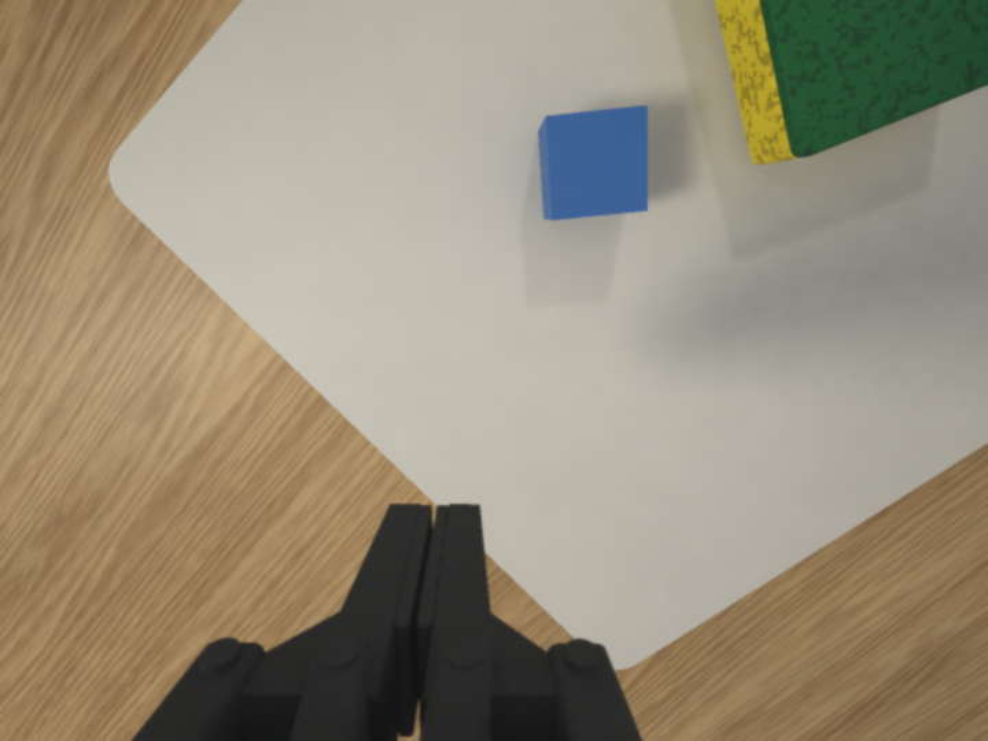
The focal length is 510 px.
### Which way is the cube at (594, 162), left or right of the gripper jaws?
right

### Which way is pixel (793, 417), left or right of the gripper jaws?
right

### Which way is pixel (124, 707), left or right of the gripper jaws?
left

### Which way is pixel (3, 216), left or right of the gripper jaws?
left

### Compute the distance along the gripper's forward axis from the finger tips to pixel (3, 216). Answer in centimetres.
around 11 centimeters

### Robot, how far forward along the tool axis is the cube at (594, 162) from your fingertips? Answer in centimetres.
around 7 centimeters

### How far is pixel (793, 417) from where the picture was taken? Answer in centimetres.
around 21 centimeters

